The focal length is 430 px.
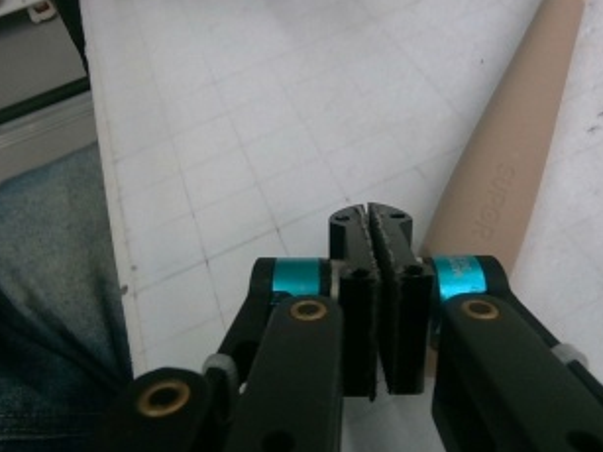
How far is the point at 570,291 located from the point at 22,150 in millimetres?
1437

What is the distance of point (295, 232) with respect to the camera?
131 millimetres

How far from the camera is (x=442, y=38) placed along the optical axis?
164 mm

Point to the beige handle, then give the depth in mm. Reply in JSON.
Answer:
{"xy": [505, 168], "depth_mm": 98}

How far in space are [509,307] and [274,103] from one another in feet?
0.406

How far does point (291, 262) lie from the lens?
7.7 cm

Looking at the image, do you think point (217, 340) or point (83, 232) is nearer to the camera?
point (217, 340)

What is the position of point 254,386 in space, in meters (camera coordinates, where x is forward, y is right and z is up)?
(0.052, -0.006, -0.019)

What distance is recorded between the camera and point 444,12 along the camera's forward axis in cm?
17.2

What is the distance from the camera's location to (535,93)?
120 millimetres

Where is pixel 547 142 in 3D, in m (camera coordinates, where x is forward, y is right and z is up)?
(0.111, 0.066, 0.022)

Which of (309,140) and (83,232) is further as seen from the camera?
(83,232)

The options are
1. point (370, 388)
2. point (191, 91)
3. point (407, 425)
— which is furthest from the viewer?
point (191, 91)

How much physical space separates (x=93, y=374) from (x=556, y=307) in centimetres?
21.5

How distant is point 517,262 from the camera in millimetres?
112

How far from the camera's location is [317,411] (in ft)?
0.155

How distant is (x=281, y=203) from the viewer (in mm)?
138

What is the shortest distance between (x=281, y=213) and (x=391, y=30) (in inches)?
3.74
